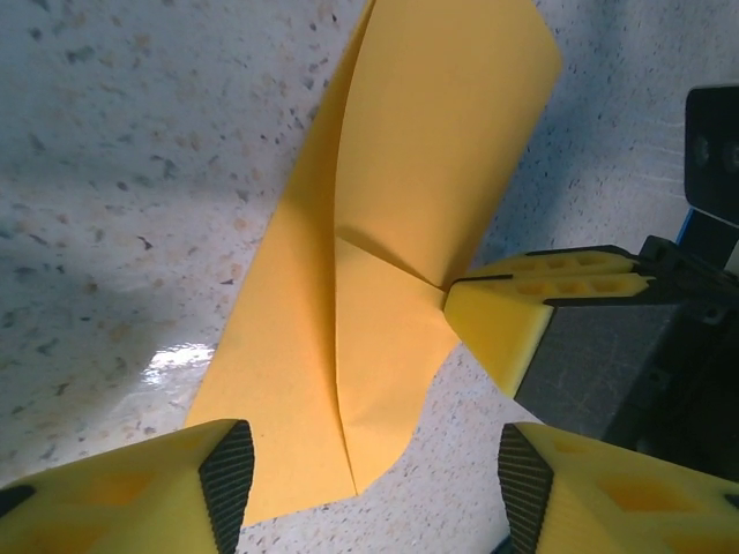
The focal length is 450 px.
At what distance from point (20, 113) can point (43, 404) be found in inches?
2.08

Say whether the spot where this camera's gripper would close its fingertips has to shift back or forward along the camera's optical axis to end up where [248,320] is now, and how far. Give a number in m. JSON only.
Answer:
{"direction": "forward", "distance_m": 0.020}

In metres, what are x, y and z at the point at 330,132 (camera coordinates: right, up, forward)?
(-0.010, 0.036, 0.111)

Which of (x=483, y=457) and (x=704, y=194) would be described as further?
(x=483, y=457)

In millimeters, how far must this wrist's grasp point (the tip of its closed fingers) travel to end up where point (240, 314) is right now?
45

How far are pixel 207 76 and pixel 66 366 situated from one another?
0.203 ft

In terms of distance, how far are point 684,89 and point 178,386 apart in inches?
15.21

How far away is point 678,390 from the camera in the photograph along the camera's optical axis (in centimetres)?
14.0

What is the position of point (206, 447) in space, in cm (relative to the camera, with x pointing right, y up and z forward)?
(-2.8, -2.9, 7.6)

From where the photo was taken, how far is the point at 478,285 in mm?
159

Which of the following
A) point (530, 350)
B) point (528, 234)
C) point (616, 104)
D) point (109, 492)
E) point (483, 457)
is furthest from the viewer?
point (483, 457)

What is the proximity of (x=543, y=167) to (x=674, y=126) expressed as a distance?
220 millimetres

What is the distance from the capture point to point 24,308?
3.04 inches

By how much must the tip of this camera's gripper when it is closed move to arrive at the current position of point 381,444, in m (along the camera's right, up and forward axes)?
(0.004, -0.035, 0.091)

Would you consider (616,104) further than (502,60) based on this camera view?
Yes

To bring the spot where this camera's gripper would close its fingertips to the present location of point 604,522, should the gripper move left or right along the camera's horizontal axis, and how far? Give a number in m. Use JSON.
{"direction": "right", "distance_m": 0.029}

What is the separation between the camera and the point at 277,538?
0.156 metres

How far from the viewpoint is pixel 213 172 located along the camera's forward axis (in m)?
0.093

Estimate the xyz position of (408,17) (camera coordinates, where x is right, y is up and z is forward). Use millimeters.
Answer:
(10, 67, 115)

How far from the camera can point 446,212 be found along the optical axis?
0.158 meters

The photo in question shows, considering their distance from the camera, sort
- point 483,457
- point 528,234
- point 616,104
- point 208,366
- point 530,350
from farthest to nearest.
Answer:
point 483,457 → point 616,104 → point 528,234 → point 530,350 → point 208,366

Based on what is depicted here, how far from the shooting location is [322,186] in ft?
0.378

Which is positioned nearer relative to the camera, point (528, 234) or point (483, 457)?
point (528, 234)

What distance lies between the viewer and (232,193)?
0.321ft

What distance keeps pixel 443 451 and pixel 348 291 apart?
144 mm

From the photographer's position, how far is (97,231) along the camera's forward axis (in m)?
0.081

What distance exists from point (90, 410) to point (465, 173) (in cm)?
13.1
